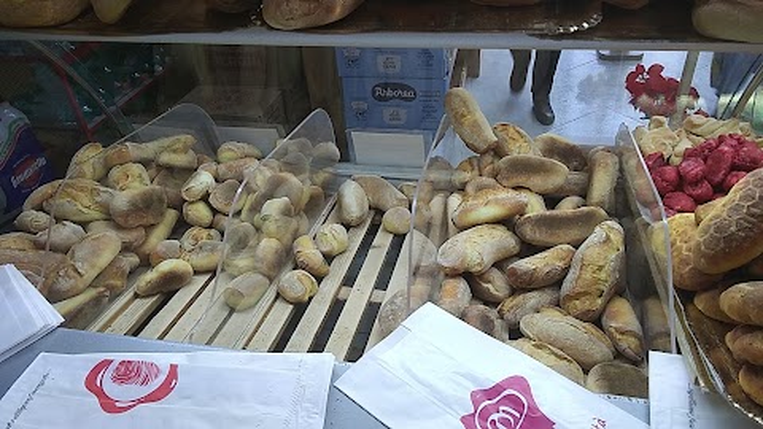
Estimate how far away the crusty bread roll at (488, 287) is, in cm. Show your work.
Edge pixels: (472, 293), (507, 279)
Real size ≈ 6.7 cm
Size in pixels = √((507 − 472)² + (293 − 279)²) = 38 px
Focal length ≈ 630 px
Depth = focal length × real size / size in pixels = 630 × 6.7 / 38 = 111.1 cm
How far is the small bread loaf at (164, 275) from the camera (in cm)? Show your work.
Edge pixels: (135, 284), (193, 269)
Real size ≈ 12.4 cm
Size in pixels = √((193 − 135)² + (284 − 269)²) = 60 px
Depth = focal length × real size / size in pixels = 630 × 12.4 / 60 = 130.2 cm
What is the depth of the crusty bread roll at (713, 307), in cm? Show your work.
Edge pixels: (694, 295), (733, 323)
Real size ≈ 6.8 cm
Size in pixels = √((733 − 694)² + (323 − 295)²) = 48 px
Depth = focal length × real size / size in pixels = 630 × 6.8 / 48 = 89.2 cm
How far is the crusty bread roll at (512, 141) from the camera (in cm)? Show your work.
Edge pixels: (495, 150), (536, 150)
Real size ≈ 8.8 cm
Size in pixels = 536 − 495 = 41 px
Depth = focal length × real size / size in pixels = 630 × 8.8 / 41 = 135.2 cm
